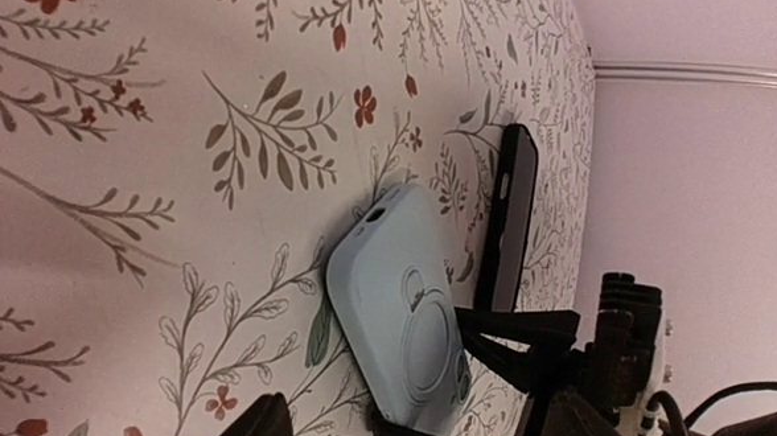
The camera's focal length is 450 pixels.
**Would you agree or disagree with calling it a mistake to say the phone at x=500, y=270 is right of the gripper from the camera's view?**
Disagree.

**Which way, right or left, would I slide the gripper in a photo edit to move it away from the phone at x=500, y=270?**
Left.

